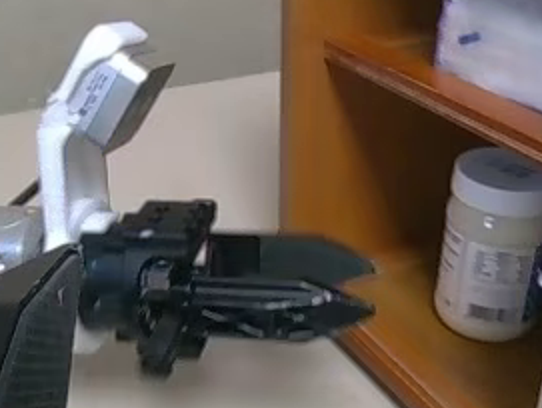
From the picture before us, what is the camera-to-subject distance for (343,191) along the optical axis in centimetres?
43.6

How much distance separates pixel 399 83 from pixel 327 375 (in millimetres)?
157

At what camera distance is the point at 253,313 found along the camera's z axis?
291mm

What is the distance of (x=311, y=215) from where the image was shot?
0.433 metres

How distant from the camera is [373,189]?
445 mm

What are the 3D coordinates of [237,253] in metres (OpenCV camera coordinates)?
(-0.014, 0.020, 0.330)

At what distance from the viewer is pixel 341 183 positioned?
0.432m

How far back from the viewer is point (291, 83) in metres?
0.393

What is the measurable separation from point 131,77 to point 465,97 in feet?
0.439

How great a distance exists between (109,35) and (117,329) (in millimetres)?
115

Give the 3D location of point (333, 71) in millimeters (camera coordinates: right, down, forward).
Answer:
(31, -67, 396)

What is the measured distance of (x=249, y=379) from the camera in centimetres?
40.7

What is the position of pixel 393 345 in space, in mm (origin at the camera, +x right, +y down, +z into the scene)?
(61, 71, 396)

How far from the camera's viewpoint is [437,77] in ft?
1.118

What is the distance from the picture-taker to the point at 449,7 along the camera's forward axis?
340mm
